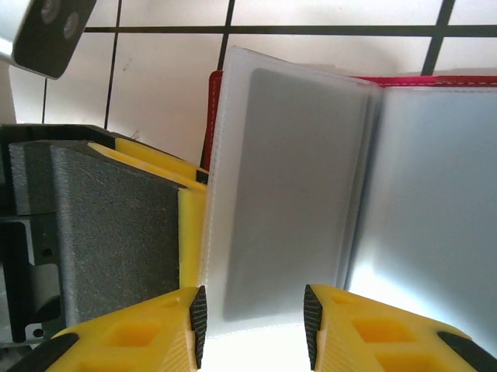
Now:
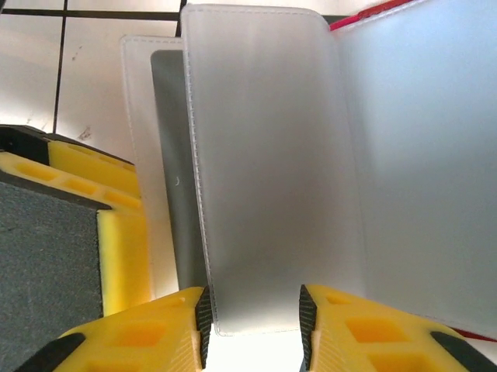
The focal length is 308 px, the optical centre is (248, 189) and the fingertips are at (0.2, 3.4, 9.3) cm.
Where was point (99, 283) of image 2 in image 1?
[177, 251]
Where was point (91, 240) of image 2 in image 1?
[172, 213]
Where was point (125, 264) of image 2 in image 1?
[197, 235]
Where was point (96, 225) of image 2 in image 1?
[177, 200]
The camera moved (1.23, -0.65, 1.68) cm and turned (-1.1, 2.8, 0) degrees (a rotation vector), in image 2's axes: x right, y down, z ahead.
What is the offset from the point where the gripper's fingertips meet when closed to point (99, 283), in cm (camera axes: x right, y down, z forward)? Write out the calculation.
In image 1: (177, 251)
Lens distortion: small
Without the rotation = (177, 251) rotated by (1.1, -2.8, 0) degrees = (161, 246)
Disparity in x = 161 - 99 = 62 px
Pixels from centre = 161 - 248 = -87 px
Depth = (focal length * move right - pixels from centre * move ahead) / disparity = (308 * 1.23 - (-87) * 1.68) / 62 = (378.84 - (-146.16)) / 62 = 525 / 62 = 8.5 cm
Right of the camera = (x - centre x) * depth / focal length = (99 - 248) * 8.5 / 308 = -4.1 cm
Down from the camera = (y - centre y) * depth / focal length = (283 - 189) * 8.5 / 308 = 2.6 cm
From the fingertips = (right, down, depth) - fingertips = (-4.1, 2.6, 8.5) - (0.2, 3.4, 9.3) = (-4.3, -0.8, -0.8) cm
Is that point where the fingertips would close? maybe
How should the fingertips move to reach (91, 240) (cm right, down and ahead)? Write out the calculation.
In image 1: (172, 213)
Lens distortion: small
Without the rotation = (172, 213) rotated by (1.1, -2.8, 0) degrees = (156, 207)
Disparity in x = 156 - 91 = 65 px
Pixels from centre = 156 - 248 = -92 px
Depth = (focal length * move right - pixels from centre * move ahead) / disparity = (308 * 1.23 - (-92) * 1.68) / 65 = (378.84 - (-154.56)) / 65 = 533.4 / 65 = 8.2 cm
Right of the camera = (x - centre x) * depth / focal length = (91 - 248) * 8.2 / 308 = -4.2 cm
Down from the camera = (y - centre y) * depth / focal length = (240 - 189) * 8.2 / 308 = 1.4 cm
From the fingertips = (right, down, depth) - fingertips = (-4.2, 1.4, 8.2) - (0.2, 3.4, 9.3) = (-4.4, -2.0, -1.1) cm
Is that point where the fingertips would close? no
